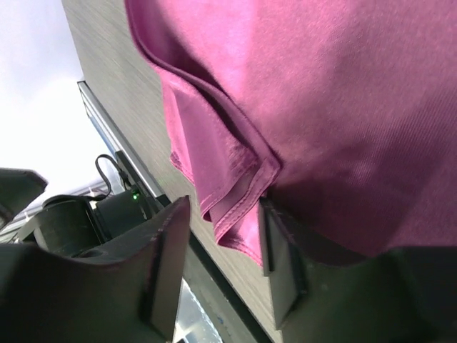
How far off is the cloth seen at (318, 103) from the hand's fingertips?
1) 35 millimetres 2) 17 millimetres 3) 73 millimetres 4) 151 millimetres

3)

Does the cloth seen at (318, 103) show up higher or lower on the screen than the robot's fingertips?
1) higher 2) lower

1)

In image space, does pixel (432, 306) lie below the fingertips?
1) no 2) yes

2)

